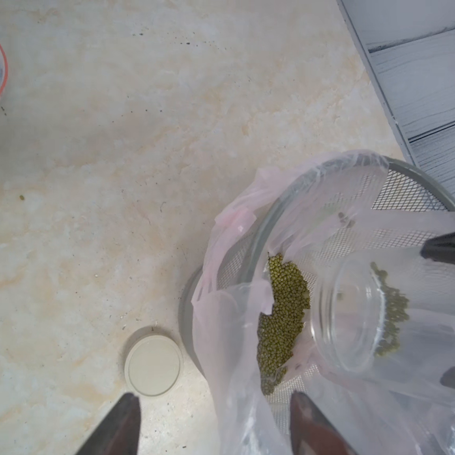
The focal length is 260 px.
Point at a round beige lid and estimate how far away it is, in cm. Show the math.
Position in the image: (154, 357)
Edges: (127, 356), (179, 375)
Apparent size = sqrt((179 - 127)^2 + (375 - 356)^2) = 55 px
True size ≈ 7.7 cm
Depth = focal length * true size / apparent size = 260 * 7.7 / 55 = 36.4 cm
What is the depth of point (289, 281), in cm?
38.3
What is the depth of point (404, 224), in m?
0.219
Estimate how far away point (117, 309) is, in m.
0.369
